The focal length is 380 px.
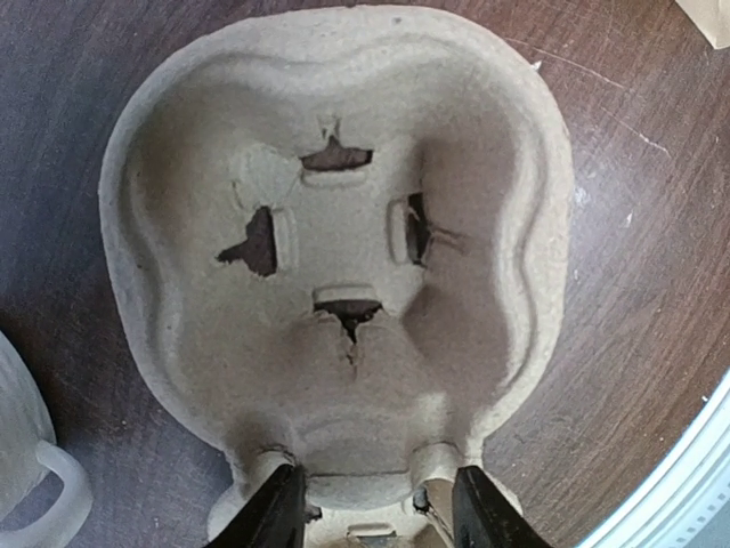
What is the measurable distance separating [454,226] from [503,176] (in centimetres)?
2.2

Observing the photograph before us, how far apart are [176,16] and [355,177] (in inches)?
3.39

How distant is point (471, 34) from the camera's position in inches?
2.49

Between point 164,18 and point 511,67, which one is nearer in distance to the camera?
point 511,67

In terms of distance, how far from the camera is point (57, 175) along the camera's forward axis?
0.11 meters

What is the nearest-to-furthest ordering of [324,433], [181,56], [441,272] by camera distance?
[181,56]
[324,433]
[441,272]

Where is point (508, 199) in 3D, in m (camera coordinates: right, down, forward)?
(0.028, -0.018, 0.076)

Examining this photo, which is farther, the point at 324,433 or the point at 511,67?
the point at 324,433

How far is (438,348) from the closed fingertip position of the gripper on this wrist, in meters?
0.04

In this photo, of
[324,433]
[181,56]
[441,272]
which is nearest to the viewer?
[181,56]

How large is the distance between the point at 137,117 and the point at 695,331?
21.6cm

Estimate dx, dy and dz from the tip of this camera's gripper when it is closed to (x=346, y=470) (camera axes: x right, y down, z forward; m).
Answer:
(-0.008, -0.008, -0.007)

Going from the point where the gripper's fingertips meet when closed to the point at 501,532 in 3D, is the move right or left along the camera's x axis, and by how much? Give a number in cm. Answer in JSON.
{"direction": "right", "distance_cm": 2.3}

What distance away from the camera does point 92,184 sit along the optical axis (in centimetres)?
10.9

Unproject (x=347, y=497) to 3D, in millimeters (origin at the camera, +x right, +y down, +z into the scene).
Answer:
(-7, 53, 86)

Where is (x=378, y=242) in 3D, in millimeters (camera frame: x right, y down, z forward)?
(1, -13, 118)

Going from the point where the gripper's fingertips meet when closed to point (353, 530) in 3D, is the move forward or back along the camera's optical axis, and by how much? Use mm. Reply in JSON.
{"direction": "forward", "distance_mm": 55}

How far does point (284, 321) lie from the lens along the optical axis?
118 millimetres

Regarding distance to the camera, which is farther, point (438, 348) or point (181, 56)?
point (438, 348)

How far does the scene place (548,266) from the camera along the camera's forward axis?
0.08m

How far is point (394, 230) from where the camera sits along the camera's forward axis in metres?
0.11

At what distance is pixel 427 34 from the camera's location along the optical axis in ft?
0.21

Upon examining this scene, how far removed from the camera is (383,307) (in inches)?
4.86

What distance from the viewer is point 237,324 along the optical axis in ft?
0.33

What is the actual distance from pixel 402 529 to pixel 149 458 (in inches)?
4.67

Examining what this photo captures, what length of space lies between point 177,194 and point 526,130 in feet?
0.26
